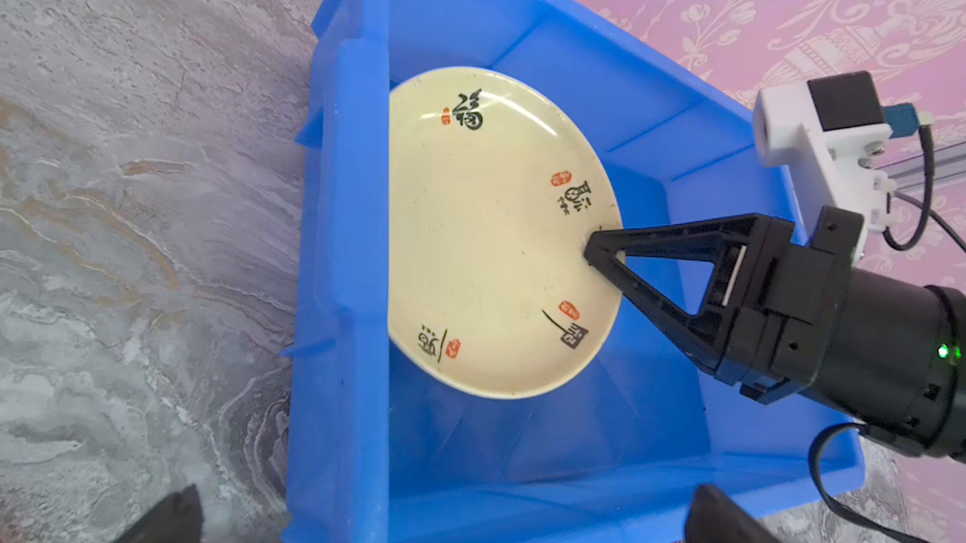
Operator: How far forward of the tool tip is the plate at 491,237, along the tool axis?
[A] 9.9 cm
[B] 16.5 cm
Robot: B
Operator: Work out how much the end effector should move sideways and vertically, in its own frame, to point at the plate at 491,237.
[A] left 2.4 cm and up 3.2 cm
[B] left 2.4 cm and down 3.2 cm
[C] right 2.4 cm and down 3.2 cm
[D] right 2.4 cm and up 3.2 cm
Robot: C
